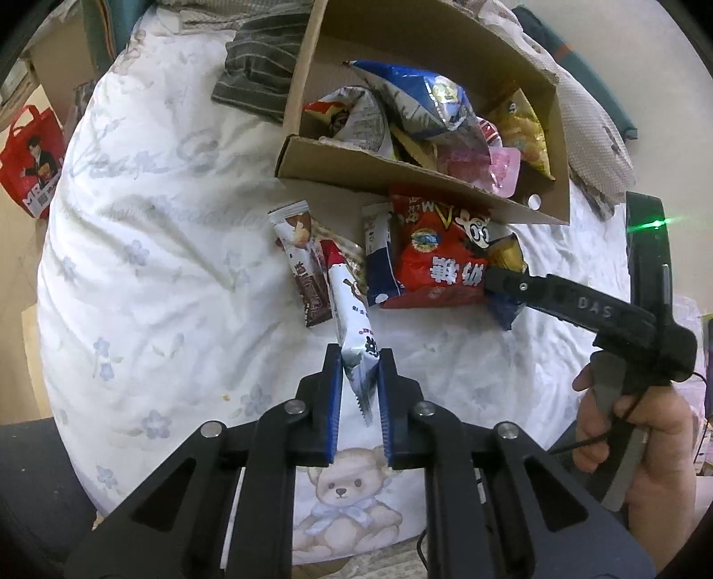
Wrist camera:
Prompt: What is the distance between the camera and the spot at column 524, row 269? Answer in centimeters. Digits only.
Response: 19.4

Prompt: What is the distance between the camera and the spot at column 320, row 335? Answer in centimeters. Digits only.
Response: 19.3

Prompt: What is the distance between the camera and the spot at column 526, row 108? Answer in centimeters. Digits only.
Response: 20.0

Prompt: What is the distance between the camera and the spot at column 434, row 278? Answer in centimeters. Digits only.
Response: 20.3

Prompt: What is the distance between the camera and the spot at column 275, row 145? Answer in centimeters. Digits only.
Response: 21.4

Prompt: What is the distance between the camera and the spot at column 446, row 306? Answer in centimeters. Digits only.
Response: 23.4

